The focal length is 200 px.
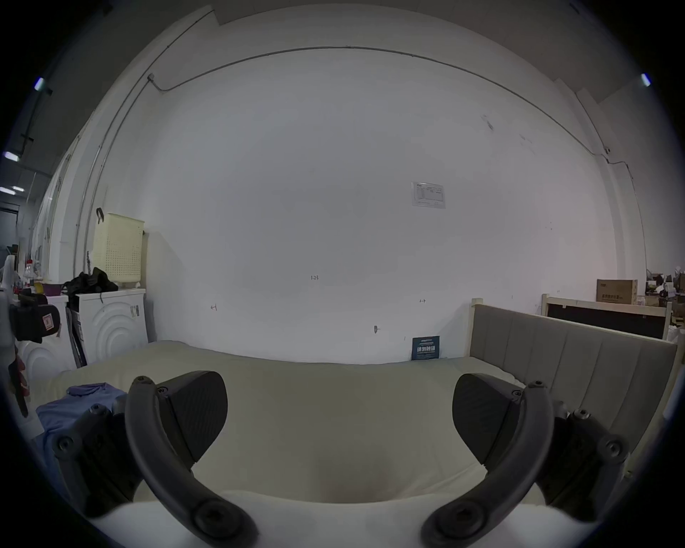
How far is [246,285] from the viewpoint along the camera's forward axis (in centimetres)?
109.3

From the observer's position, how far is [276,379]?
0.81 m

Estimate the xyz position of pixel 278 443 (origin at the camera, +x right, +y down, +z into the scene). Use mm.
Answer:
(-178, 469, 415)

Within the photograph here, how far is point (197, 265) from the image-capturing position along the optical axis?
109.3 centimetres

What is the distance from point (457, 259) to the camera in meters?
1.11

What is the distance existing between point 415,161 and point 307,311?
44.97 inches

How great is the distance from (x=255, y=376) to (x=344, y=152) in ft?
4.38

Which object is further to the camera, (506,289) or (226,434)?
(506,289)

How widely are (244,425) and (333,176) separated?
1254 mm

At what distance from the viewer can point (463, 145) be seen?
3.696ft

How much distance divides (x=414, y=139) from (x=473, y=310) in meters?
1.17

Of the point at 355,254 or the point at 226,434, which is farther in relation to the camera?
the point at 355,254

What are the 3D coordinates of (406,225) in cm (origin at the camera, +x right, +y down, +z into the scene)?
(36.6, -28.1, 111.2)

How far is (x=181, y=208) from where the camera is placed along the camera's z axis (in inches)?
43.03

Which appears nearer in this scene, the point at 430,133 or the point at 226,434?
the point at 226,434

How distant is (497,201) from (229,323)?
199.4 centimetres

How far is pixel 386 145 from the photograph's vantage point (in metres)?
1.11

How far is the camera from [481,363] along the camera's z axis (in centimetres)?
83.7

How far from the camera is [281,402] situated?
63.3 centimetres

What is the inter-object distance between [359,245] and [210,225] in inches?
37.41

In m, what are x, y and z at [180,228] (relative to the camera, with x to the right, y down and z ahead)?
(-1.130, -0.320, 1.093)
